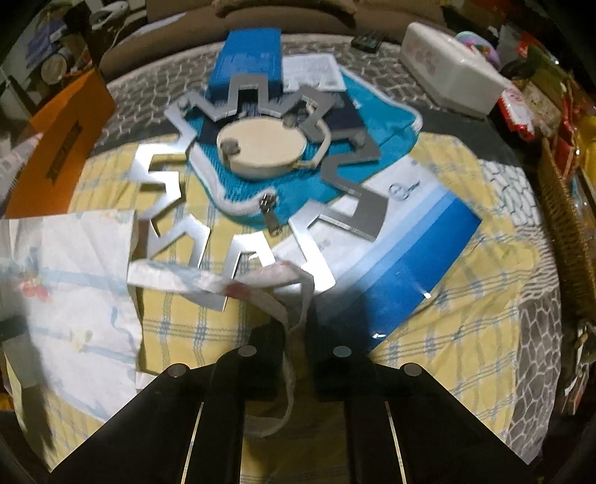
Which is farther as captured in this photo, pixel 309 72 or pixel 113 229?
pixel 309 72

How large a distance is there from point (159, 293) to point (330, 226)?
13.7 centimetres

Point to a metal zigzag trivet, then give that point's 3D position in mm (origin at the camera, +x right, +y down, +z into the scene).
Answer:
[261,186], at (-22, -43, 156)

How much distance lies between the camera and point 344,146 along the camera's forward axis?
183mm

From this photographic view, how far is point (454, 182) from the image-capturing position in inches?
7.07

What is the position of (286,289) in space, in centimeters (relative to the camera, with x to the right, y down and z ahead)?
(-0.4, 2.6, 14.5)

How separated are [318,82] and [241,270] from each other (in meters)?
0.223

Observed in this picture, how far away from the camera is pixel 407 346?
13.3cm

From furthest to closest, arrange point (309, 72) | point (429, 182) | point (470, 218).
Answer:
1. point (309, 72)
2. point (429, 182)
3. point (470, 218)

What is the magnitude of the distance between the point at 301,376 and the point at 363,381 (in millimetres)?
76

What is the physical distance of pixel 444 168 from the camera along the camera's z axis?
0.611 ft

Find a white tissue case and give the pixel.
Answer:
(451, 67)

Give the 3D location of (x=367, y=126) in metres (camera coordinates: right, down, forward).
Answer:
(0.071, -0.114, 0.187)

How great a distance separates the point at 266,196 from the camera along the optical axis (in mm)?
151

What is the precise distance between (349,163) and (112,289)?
220 mm

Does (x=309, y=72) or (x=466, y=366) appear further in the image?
(x=309, y=72)

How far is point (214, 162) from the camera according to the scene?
0.557ft

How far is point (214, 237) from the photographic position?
165 mm

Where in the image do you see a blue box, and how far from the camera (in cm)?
(246, 60), 19.4 cm

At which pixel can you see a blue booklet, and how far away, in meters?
(402, 250), 0.151 meters

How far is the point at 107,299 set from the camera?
142 millimetres

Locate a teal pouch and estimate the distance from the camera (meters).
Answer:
(335, 149), 0.181 meters
